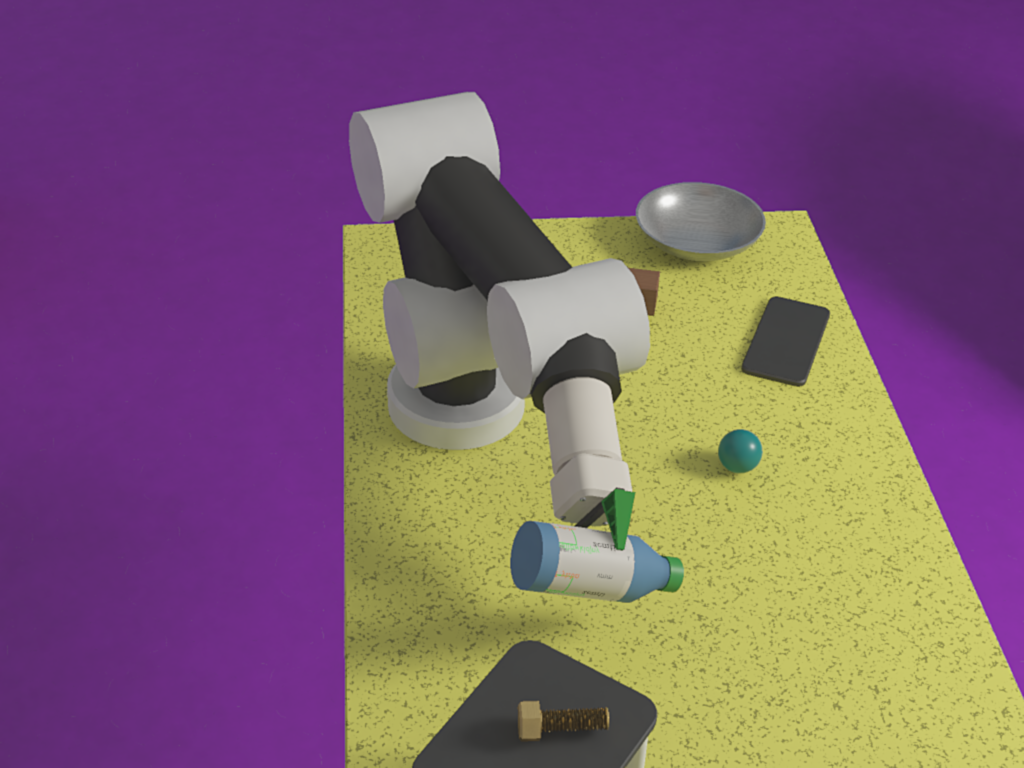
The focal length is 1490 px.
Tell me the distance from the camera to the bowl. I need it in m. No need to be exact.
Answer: About 1.8 m
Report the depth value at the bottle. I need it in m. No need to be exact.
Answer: About 1.2 m
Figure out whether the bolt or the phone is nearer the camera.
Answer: The bolt
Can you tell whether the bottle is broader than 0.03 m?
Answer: Yes
